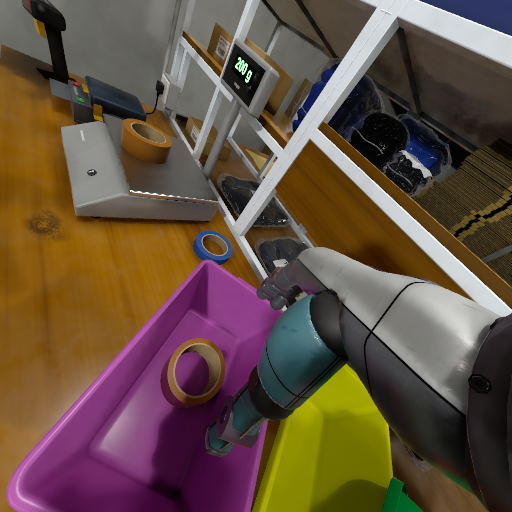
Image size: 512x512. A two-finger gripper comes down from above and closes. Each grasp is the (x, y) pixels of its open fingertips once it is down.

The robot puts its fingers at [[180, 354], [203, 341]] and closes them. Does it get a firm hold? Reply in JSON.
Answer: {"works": false, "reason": "finger_hits_object"}

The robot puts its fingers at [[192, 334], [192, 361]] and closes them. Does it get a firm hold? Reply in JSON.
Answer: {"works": true}

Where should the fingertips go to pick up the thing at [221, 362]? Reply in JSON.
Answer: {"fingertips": [[150, 385], [183, 377]]}

